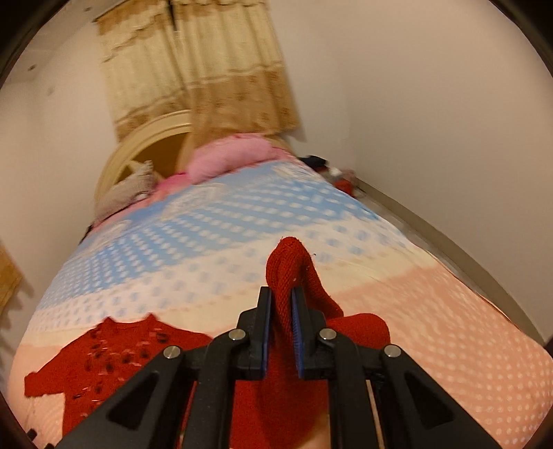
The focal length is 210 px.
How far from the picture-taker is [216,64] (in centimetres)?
115.7

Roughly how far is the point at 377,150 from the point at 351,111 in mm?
425

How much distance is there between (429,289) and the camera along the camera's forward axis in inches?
12.17

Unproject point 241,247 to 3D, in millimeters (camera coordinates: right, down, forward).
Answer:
(-92, 23, 524)

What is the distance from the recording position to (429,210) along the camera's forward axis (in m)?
1.18

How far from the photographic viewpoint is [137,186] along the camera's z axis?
4.302ft

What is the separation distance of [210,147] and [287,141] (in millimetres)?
657

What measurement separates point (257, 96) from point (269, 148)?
58.5 centimetres

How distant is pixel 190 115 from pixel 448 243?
2069 mm

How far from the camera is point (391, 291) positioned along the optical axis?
32.8cm

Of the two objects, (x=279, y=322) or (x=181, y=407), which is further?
(x=279, y=322)

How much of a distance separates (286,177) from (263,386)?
0.87 metres

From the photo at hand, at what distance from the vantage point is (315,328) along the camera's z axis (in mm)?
78

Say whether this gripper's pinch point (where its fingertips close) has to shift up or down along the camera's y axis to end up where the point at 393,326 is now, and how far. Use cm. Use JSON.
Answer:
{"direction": "down", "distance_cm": 9.8}

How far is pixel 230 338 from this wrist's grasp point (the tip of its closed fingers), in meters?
0.06

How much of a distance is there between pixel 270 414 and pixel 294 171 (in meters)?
0.95

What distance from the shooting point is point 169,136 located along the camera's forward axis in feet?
4.54

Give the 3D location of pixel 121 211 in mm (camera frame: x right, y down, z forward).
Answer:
(-1152, -195, 1244)

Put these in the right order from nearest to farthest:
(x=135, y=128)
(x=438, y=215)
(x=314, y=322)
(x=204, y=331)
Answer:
(x=314, y=322) → (x=204, y=331) → (x=438, y=215) → (x=135, y=128)

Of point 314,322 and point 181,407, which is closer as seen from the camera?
point 181,407

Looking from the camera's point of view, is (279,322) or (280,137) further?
(280,137)

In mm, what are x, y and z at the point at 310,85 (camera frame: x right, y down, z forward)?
(272, -1283, 1440)

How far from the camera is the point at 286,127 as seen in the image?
155.1 centimetres

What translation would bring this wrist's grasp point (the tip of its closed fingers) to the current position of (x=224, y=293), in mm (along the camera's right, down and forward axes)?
(-108, 74, 275)

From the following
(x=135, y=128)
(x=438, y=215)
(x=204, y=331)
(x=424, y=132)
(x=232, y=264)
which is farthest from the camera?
(x=135, y=128)

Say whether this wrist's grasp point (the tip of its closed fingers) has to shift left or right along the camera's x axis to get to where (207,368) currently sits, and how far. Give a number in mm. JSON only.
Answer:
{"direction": "left", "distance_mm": 23}

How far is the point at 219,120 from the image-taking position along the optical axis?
1.40 metres
